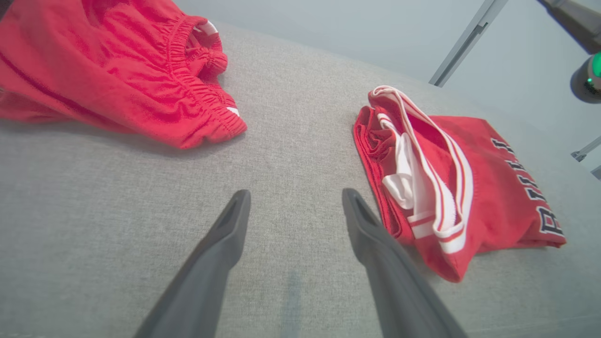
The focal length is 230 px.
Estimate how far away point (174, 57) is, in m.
0.208
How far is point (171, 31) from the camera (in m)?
0.218
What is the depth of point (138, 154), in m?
0.164
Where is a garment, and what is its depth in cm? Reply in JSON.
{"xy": [469, 188], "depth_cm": 19.3}
